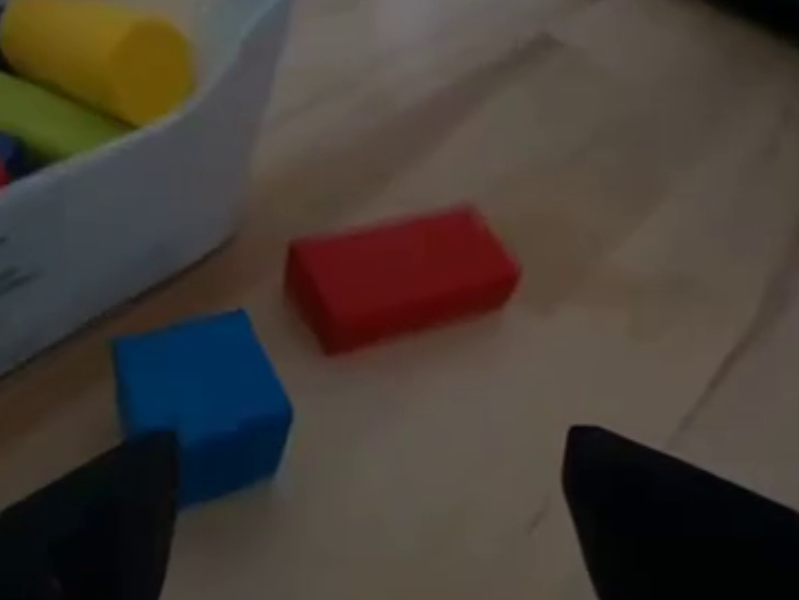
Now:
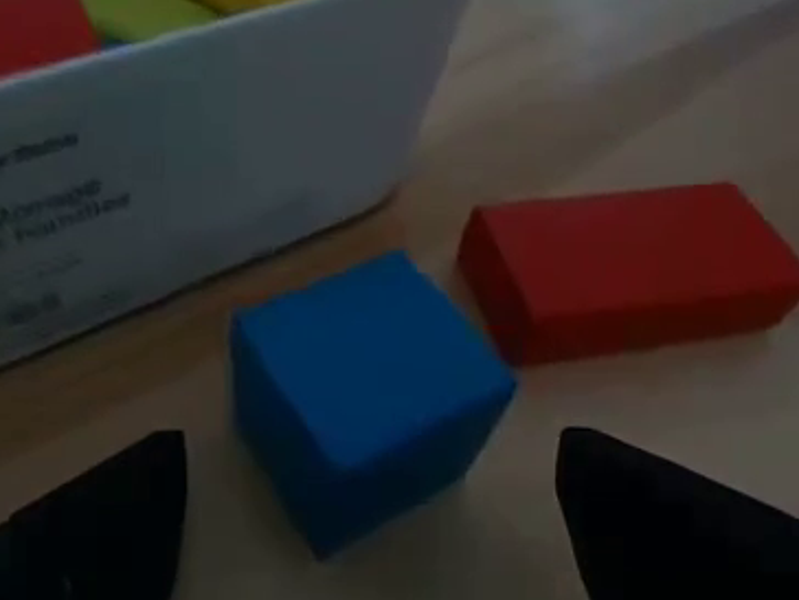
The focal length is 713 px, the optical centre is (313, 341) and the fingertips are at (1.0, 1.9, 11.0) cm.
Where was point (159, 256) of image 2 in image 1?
[61, 307]
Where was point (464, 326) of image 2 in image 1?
[266, 359]
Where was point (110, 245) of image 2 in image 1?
[28, 305]
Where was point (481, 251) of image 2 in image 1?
[299, 276]
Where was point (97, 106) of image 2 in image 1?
[21, 219]
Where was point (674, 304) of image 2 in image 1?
[432, 299]
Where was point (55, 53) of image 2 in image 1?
out of view
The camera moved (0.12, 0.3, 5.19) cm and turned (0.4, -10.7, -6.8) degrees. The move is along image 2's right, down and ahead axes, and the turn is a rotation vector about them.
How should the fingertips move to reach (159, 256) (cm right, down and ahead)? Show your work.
In image 1: (61, 307)
Lens distortion: small
Corrected for the turn = (61, 307) rotated by (-0.4, 10.7, 6.8) degrees = (208, 293)
Disparity in x = 208 - 159 = 49 px
Pixels from centre = 208 - 313 = -105 px
Depth = (focal length * move right - pixels from centre * move ahead) / disparity = (713 * 0.12 - (-105) * 5.19) / 49 = (85.56 - (-544.95)) / 49 = 630.51 / 49 = 12.9 cm
Right of the camera = (x - centre x) * depth / focal length = (159 - 313) * 12.9 / 713 = -2.8 cm
Down from the camera = (y - centre y) * depth / focal length = (256 - 341) * 12.9 / 713 = -1.5 cm
From the fingertips = (right, down, depth) - fingertips = (-2.8, -1.5, 12.9) - (1.0, 1.9, 11.0) = (-3.8, -3.4, 1.9) cm
Between the fingers? no
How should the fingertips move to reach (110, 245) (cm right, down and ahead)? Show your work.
In image 1: (28, 305)
Lens distortion: small
Corrected for the turn = (28, 305) rotated by (-0.4, 10.7, 6.8) degrees = (179, 288)
Disparity in x = 179 - 110 = 69 px
Pixels from centre = 179 - 313 = -134 px
Depth = (focal length * move right - pixels from centre * move ahead) / disparity = (713 * 0.12 - (-134) * 5.19) / 69 = (85.56 - (-695.46)) / 69 = 781.02 / 69 = 11.3 cm
Right of the camera = (x - centre x) * depth / focal length = (110 - 313) * 11.3 / 713 = -3.2 cm
Down from the camera = (y - centre y) * depth / focal length = (245 - 341) * 11.3 / 713 = -1.5 cm
From the fingertips = (right, down, depth) - fingertips = (-3.2, -1.5, 11.3) - (1.0, 1.9, 11.0) = (-4.2, -3.4, 0.3) cm
Between the fingers? no
